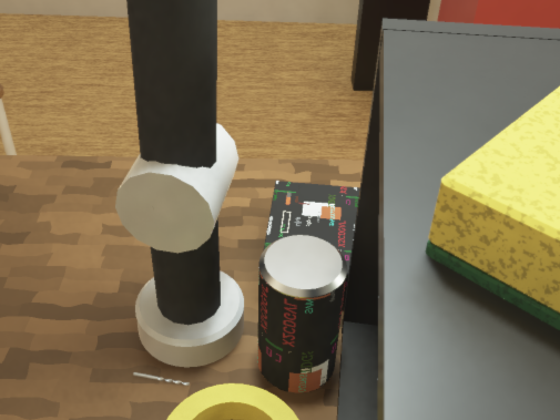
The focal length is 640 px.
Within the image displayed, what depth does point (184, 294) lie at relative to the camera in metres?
0.521

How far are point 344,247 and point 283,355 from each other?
13.7 cm

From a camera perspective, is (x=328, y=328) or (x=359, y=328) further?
(x=359, y=328)

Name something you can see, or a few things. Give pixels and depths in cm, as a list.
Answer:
- can [299,311]: 47.2 cm

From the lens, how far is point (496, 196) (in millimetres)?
216

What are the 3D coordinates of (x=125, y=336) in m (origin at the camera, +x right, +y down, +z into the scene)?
(-0.139, 0.114, 0.577)

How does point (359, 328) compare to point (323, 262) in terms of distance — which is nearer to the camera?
point (323, 262)

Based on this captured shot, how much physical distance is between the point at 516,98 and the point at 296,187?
0.349 metres

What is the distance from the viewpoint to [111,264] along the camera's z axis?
25.47 inches

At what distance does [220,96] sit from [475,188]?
2.420 meters

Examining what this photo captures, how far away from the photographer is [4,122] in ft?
5.634

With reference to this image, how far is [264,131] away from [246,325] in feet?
6.029

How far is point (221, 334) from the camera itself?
0.542m

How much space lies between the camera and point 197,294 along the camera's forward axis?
525mm

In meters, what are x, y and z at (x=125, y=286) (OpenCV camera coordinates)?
(-0.151, 0.075, 0.624)

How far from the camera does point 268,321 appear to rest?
1.625 feet

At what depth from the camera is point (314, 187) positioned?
2.209ft
